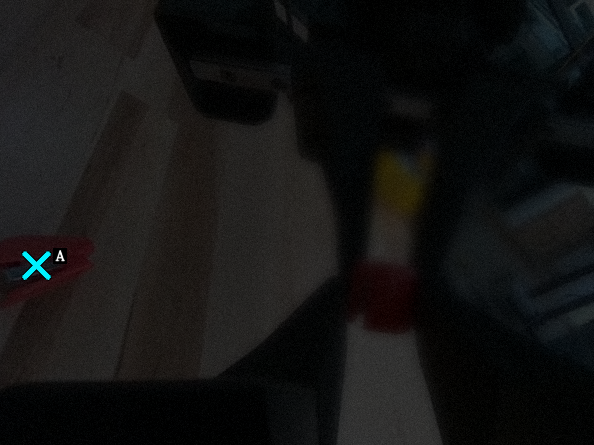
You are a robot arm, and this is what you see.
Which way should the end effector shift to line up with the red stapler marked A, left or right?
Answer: left
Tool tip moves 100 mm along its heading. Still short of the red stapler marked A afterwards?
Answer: no
